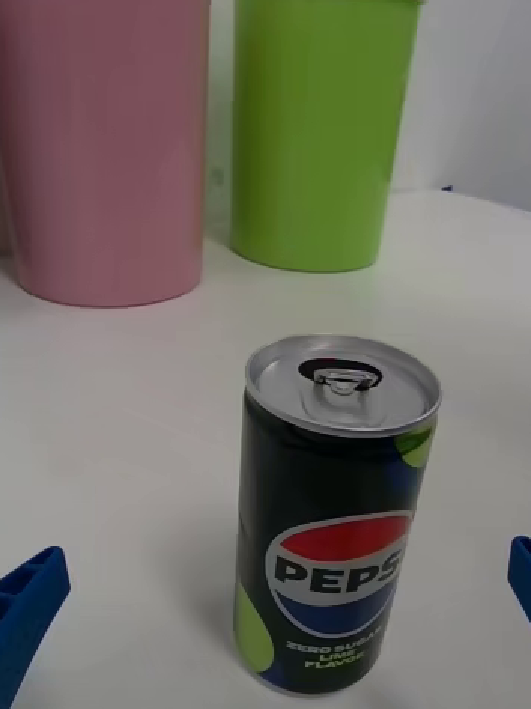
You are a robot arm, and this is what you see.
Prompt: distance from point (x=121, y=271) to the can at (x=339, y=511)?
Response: ~336 mm

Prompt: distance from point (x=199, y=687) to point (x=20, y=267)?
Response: ~370 mm

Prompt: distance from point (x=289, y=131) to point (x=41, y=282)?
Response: ~233 mm

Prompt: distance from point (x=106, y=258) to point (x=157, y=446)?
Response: ~188 mm

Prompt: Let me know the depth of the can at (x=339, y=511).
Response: ~146 mm

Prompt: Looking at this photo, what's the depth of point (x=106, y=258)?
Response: ~435 mm

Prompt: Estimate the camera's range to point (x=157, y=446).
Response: ~299 mm

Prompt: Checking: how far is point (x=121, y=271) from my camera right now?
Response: ~442 mm

